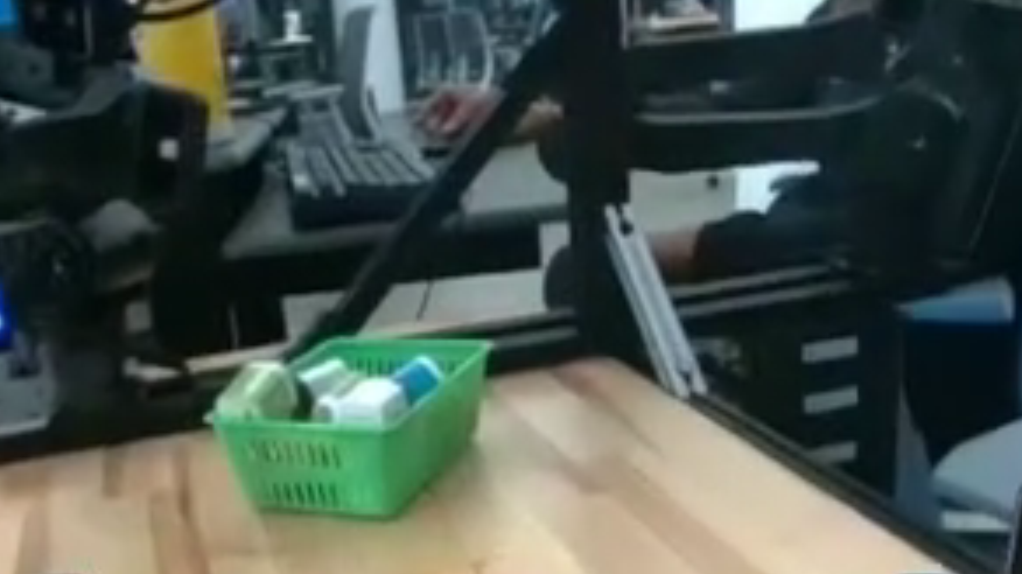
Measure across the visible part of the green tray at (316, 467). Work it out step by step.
Actual size ≈ 14.9 cm
Edges: (215, 428), (474, 428)
Size in pixels = 474 - 215 = 259 px
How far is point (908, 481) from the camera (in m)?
0.927
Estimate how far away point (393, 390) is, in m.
0.578
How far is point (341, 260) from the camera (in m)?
1.027
